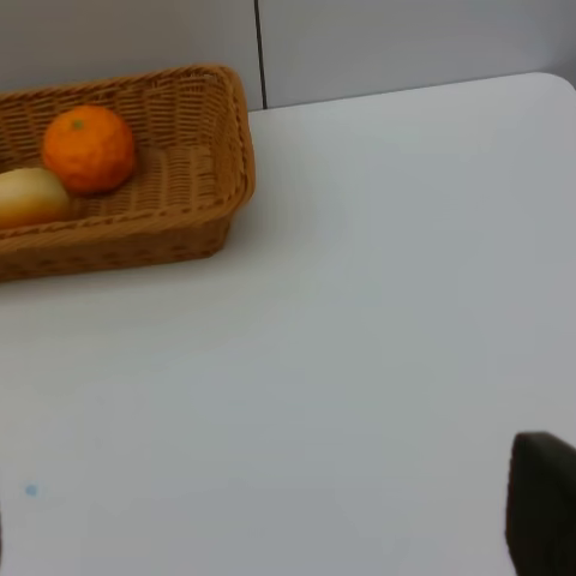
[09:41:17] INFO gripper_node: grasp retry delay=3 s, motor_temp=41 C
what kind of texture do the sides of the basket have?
a woven wicker texture
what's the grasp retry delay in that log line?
3 s
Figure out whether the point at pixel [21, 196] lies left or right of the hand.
Left
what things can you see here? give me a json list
["wicker basket", "orange citrus fruit", "pale yellow bread-like item", "white table", "dark gripper finger"]
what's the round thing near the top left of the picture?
it's an orange citrus fruit, like a mandarin.
